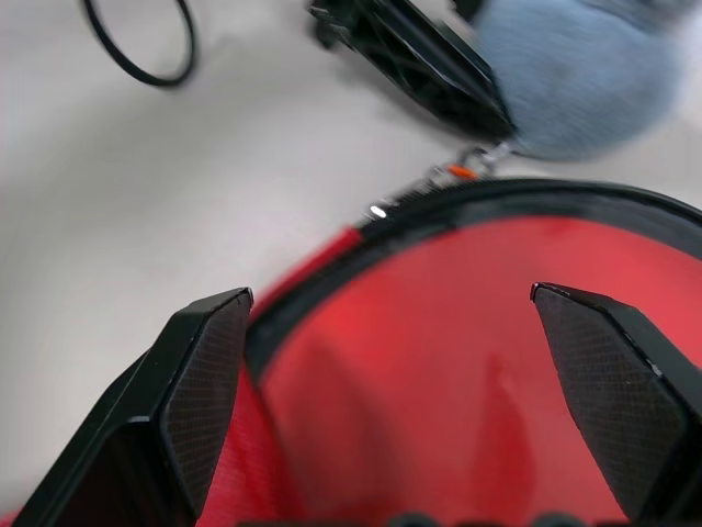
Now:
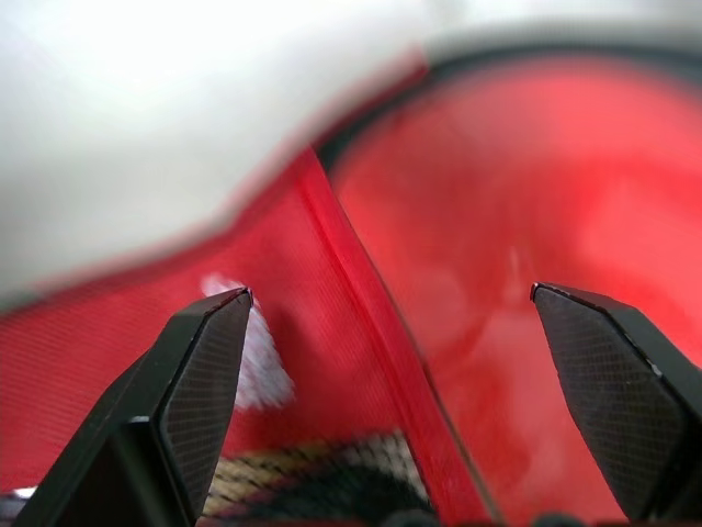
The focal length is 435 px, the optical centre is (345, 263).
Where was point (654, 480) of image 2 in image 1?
on the gripper
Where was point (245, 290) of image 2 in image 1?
on the gripper
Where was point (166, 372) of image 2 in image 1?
on the gripper
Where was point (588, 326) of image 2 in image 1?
on the gripper
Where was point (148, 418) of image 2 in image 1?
on the gripper
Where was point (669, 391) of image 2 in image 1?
on the gripper
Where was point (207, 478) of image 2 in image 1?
on the gripper
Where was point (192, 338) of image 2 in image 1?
on the gripper
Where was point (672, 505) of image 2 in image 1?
on the gripper
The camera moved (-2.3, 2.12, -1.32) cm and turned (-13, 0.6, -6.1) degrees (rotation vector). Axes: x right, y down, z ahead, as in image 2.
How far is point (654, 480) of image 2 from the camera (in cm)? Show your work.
Same point in image 1: it moves with the camera, so can't triangulate
Depth ≈ 6.5 cm
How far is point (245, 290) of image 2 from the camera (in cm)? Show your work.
Same point in image 1: it moves with the camera, so can't triangulate
Depth ≈ 10.2 cm
